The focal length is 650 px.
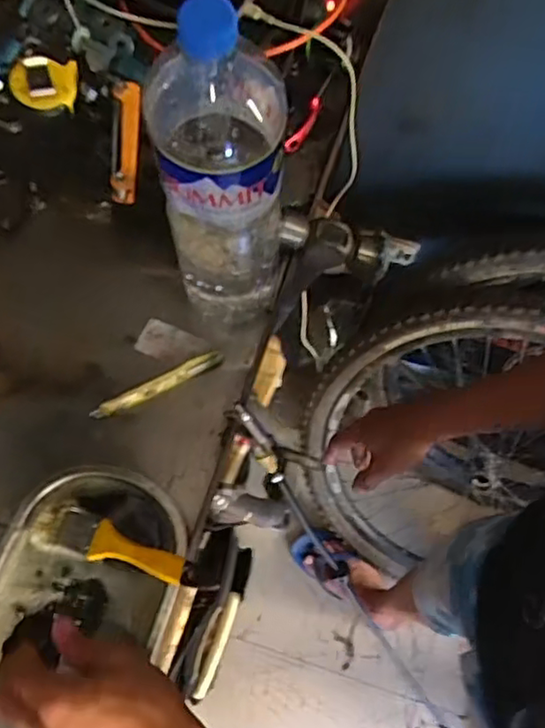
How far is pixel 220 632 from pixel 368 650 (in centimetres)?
61.4

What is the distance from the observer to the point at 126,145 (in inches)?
23.44

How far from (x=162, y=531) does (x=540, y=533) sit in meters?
0.41

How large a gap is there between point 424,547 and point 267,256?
36.98 inches

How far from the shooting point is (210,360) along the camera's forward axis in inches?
24.09

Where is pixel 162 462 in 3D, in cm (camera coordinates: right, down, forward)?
(-10.4, 9.3, 60.0)

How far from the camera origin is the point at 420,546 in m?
1.33

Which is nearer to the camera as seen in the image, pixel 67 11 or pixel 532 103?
pixel 67 11

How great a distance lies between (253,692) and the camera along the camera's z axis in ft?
4.19

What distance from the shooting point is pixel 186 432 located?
60.9 centimetres

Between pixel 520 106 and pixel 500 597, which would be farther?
pixel 520 106

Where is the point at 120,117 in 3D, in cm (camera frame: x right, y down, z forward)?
(-13.7, -21.9, 61.3)

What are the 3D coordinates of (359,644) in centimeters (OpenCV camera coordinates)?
(18.4, 59.4, 131.6)

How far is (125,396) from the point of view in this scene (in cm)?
60.1

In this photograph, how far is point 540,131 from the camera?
922 mm

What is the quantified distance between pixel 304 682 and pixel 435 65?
3.704 ft

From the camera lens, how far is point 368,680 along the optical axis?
1295 millimetres

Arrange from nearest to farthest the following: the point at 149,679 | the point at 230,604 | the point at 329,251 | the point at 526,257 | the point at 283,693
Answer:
the point at 149,679
the point at 329,251
the point at 230,604
the point at 526,257
the point at 283,693

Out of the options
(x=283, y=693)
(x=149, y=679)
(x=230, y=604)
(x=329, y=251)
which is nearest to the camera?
(x=149, y=679)

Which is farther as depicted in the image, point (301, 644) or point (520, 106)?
point (301, 644)

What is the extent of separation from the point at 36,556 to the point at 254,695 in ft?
2.99

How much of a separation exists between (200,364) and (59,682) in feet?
0.99

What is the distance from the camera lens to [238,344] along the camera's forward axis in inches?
24.77
